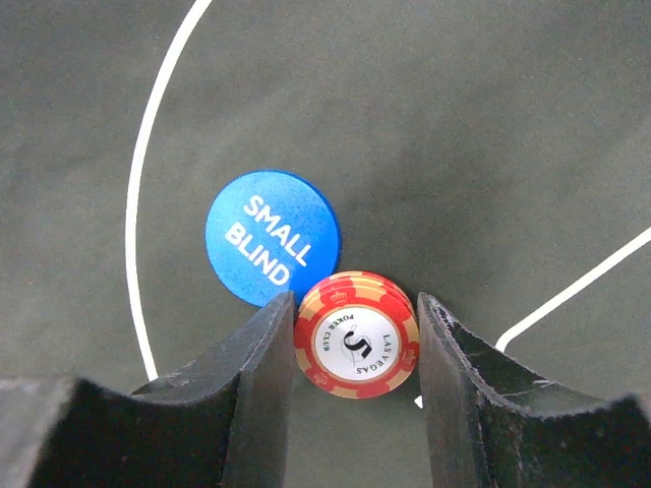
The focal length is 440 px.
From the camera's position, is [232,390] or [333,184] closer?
[232,390]

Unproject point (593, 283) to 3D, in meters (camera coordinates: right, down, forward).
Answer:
(0.086, 0.013, 0.134)

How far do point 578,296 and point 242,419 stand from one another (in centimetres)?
12.0

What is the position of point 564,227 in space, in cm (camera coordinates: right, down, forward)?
(7.6, -0.5, 13.4)

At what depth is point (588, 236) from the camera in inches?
5.22

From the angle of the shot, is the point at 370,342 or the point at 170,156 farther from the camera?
the point at 170,156

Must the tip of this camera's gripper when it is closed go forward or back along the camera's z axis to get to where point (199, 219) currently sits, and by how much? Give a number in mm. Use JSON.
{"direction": "forward", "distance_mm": 19}

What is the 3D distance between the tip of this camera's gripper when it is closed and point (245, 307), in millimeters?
45

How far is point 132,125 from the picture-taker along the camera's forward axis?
0.544ft

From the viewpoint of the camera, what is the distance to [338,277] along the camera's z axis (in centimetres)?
14.5

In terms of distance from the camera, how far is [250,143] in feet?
0.511

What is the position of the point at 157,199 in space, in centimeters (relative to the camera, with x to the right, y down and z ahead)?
(-6.2, -1.6, 16.9)

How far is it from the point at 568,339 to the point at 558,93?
0.079 metres

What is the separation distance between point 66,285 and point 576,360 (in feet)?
0.641

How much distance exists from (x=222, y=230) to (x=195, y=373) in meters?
0.082

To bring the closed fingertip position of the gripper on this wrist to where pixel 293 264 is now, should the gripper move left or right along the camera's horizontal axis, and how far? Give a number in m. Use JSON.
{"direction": "left", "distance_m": 0.021}

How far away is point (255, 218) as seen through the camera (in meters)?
0.156

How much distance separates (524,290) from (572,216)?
2.8cm

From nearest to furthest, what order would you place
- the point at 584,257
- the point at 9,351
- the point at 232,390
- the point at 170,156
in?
the point at 232,390 < the point at 584,257 < the point at 170,156 < the point at 9,351

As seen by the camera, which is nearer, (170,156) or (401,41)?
(401,41)

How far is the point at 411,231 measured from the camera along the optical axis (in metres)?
0.147

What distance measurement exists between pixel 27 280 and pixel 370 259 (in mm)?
144

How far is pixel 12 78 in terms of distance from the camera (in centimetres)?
17.5

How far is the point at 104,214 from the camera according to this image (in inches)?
6.92

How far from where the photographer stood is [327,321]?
139mm

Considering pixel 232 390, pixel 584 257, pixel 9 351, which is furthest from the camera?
pixel 9 351

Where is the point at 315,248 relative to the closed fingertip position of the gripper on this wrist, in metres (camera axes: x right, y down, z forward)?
(-0.014, -0.027, 0.005)
